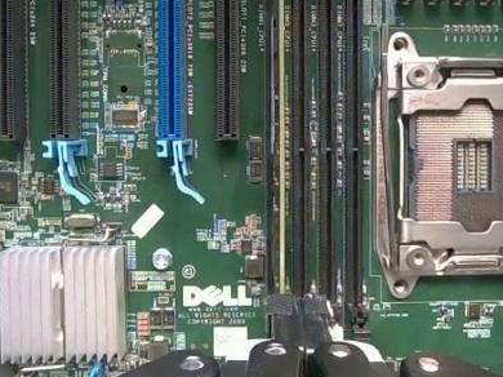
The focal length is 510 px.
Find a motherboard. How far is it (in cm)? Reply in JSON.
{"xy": [200, 216], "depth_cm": 19.8}
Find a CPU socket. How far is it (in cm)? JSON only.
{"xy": [472, 164], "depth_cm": 19.8}
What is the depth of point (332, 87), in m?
0.196
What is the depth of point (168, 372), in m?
0.096
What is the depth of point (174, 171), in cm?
18.2
